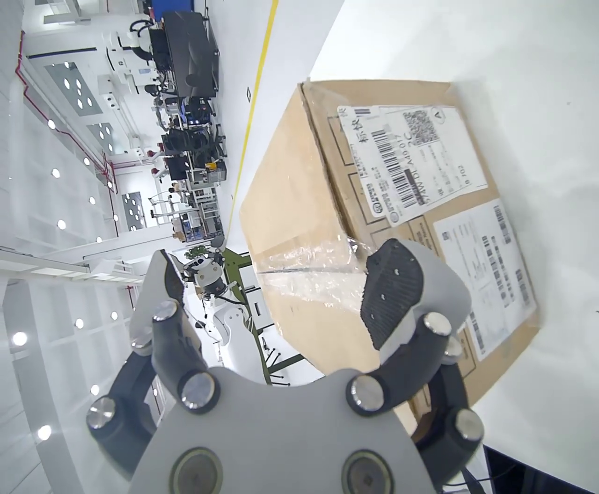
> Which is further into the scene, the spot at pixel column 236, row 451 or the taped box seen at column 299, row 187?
the taped box seen at column 299, row 187
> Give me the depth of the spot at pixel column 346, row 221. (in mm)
133 millimeters
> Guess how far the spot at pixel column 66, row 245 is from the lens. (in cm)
494.3 centimeters
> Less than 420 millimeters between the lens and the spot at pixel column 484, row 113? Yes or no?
yes
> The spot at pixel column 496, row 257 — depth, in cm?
16.7 centimeters
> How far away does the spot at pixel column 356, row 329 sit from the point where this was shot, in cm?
16.4 centimeters
